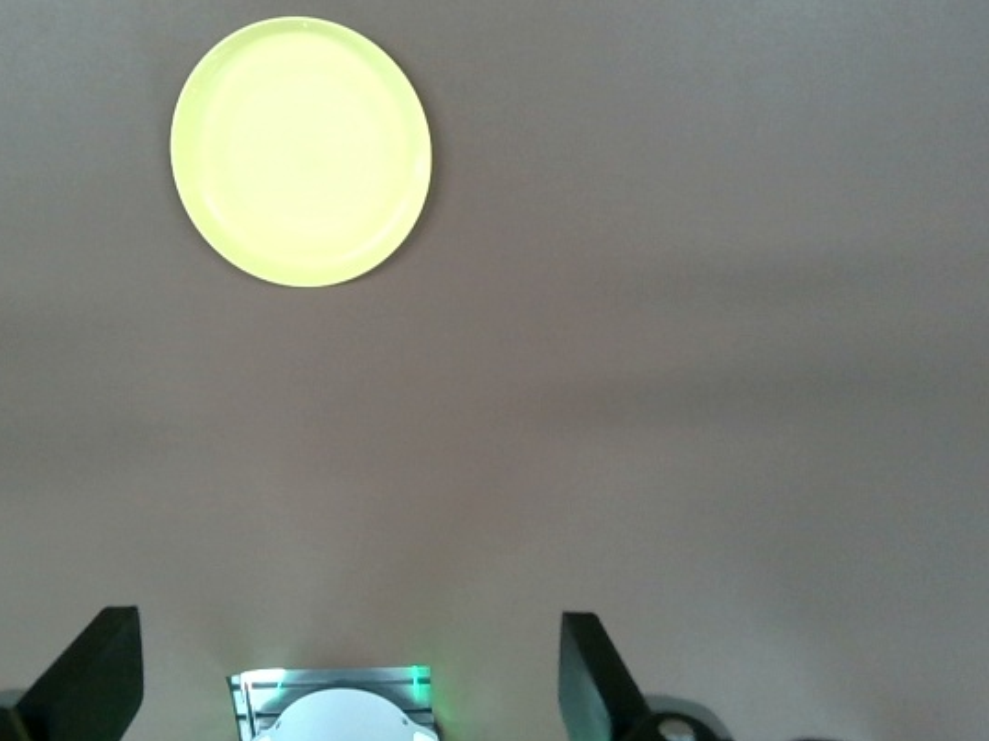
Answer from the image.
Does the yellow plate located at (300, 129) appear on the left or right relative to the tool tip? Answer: Going by the photo, left.
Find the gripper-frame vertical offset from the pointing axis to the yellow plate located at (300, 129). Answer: Move 19.1 centimetres up.
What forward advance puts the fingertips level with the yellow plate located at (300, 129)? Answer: Around 37.2 centimetres to go.
